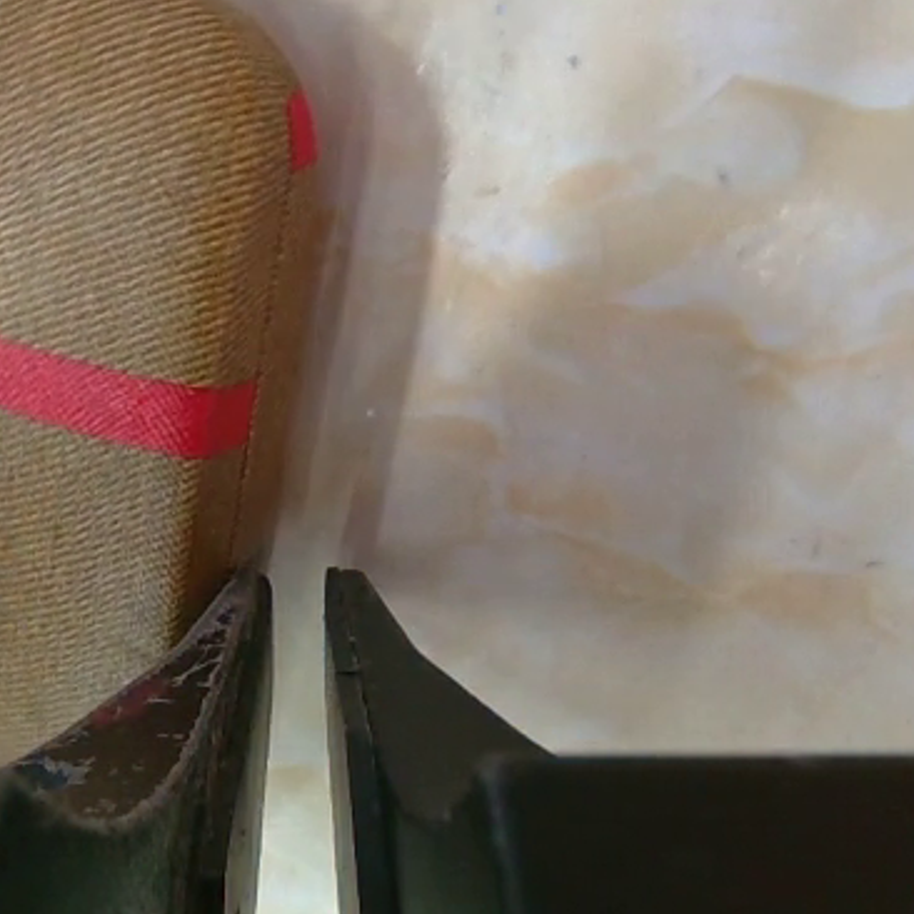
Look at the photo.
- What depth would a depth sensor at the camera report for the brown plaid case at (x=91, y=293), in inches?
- About 4.7 inches from the camera.
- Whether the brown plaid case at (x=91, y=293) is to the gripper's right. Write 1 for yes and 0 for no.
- 0
